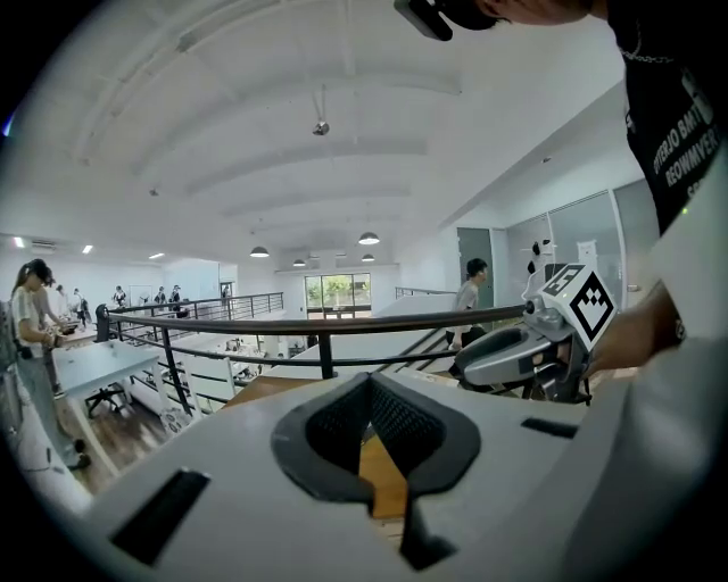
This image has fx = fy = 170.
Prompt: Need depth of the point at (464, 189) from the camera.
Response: 6.3 feet

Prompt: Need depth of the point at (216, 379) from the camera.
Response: 2.3 feet

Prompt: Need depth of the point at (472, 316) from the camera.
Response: 2.8 feet

